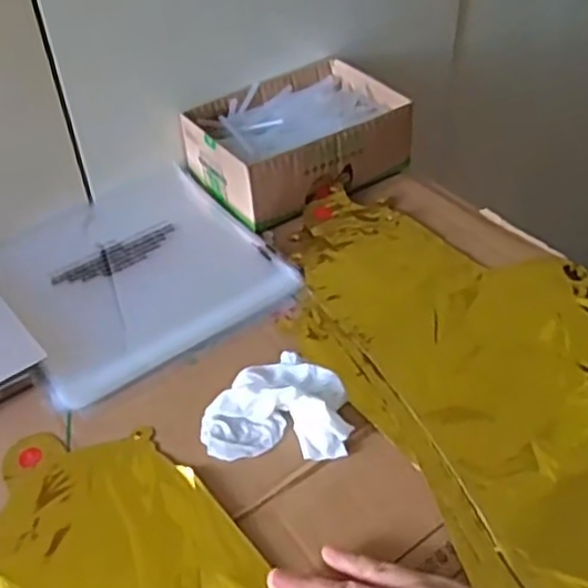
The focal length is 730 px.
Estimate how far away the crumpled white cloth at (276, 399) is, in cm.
48.4
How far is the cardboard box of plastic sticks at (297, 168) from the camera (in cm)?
68.7
